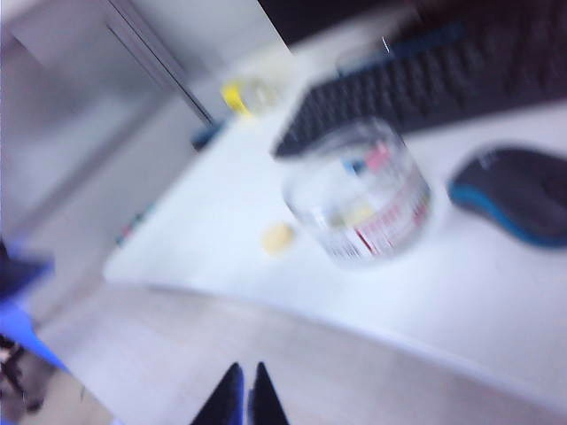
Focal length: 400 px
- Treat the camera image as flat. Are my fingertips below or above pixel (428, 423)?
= above
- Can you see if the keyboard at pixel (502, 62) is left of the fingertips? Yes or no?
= no
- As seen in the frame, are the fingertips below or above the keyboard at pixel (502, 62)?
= below
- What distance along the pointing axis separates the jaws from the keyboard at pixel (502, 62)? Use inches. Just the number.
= 12.0
